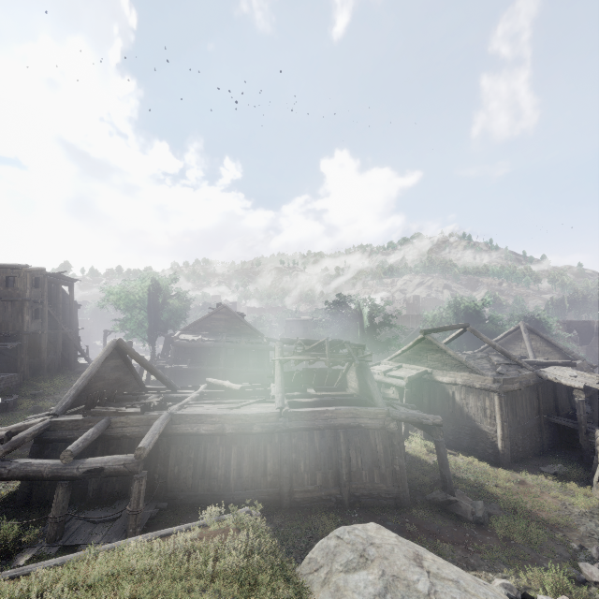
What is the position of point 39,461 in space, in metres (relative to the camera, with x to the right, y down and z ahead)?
(-8.29, 5.18, 9.56)

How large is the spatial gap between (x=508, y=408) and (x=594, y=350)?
146 ft

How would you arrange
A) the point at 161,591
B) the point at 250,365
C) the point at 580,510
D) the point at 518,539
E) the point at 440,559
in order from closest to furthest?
the point at 161,591
the point at 440,559
the point at 518,539
the point at 580,510
the point at 250,365

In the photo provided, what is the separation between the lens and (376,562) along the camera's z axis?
7.44 meters

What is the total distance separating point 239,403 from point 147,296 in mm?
30609

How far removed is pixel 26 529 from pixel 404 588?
11.4 metres

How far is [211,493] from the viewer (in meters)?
11.7

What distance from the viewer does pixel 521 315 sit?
42656 millimetres

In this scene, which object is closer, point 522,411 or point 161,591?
point 161,591

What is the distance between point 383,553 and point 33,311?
1270 inches

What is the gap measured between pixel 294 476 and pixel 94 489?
7.54 metres

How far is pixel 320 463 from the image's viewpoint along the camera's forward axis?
1233cm

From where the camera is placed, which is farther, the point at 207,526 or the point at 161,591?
the point at 207,526

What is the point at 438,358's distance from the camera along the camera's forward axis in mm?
20969

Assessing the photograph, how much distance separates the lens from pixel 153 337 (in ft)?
129

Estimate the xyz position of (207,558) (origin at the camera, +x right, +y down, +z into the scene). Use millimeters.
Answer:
(-1460, 4098, 4742)

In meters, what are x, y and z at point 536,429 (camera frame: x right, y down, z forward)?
(15.40, 8.41, 19.44)

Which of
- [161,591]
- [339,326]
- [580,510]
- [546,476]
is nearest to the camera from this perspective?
[161,591]

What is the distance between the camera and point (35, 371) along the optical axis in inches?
1048

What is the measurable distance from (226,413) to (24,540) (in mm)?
6794

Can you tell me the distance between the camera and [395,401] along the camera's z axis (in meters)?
16.8

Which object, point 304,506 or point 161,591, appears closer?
point 161,591

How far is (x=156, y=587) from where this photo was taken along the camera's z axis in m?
4.12
